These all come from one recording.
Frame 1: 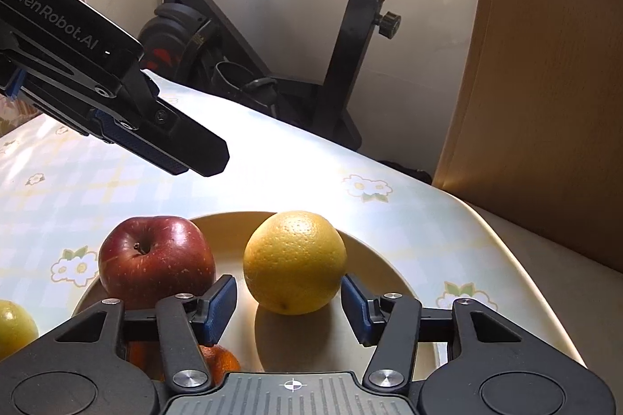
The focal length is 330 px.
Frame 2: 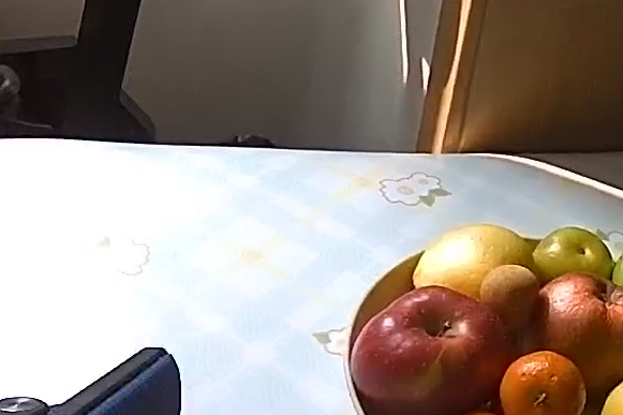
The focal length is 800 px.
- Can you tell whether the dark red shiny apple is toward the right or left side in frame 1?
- left
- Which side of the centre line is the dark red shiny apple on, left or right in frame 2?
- right
